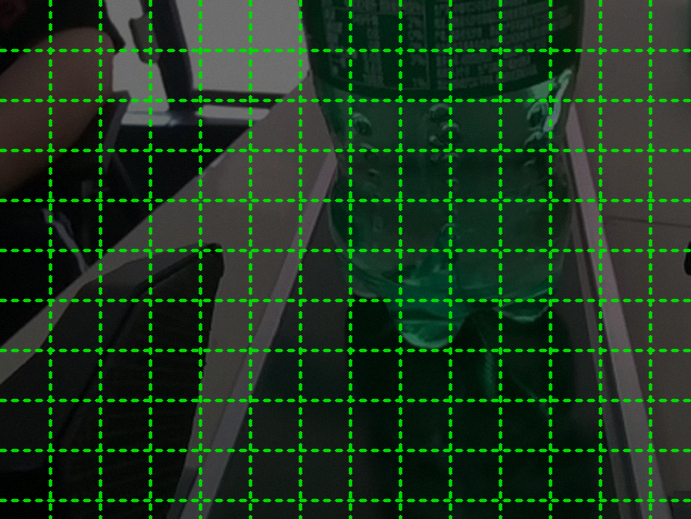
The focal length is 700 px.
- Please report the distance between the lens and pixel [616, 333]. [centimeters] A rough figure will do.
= 18
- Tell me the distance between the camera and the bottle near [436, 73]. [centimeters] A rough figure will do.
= 14
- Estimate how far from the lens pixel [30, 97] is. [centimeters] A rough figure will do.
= 56
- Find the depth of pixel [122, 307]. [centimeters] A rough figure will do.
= 8
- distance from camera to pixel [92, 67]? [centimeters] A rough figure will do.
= 62
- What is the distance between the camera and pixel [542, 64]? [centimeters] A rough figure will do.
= 14
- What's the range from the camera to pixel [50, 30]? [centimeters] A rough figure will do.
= 61
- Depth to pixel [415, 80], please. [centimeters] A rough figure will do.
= 14
